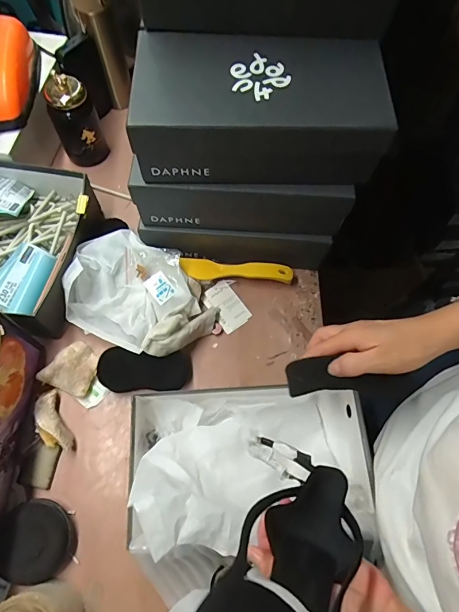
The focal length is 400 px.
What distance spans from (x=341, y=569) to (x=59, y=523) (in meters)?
0.365

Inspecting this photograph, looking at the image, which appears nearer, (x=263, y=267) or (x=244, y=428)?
(x=244, y=428)

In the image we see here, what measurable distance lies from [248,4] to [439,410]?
499 millimetres

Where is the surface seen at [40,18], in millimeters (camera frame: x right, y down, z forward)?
(-359, -547, 753)

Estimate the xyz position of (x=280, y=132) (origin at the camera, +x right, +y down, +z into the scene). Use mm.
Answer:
(57, -191, 434)

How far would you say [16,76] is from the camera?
62.7 centimetres

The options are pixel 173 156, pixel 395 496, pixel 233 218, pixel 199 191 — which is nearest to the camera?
pixel 395 496

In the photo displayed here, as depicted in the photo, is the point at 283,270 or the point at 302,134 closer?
the point at 302,134

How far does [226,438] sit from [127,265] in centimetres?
29.7

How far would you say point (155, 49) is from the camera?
480 mm

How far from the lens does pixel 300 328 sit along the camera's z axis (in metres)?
0.638

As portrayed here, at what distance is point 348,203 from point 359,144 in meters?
0.092

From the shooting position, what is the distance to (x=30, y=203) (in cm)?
67.2

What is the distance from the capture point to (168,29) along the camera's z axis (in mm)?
478

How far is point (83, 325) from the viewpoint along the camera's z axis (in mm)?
605

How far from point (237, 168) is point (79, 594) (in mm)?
571

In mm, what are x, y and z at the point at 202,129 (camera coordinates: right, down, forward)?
(-29, -194, 434)

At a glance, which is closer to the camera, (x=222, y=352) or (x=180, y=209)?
(x=180, y=209)

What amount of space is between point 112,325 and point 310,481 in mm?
379

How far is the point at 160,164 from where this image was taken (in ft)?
1.587

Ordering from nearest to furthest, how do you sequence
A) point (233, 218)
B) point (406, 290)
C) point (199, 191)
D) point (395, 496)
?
point (395, 496) < point (199, 191) < point (233, 218) < point (406, 290)

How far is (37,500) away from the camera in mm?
527

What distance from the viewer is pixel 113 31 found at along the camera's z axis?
723 mm
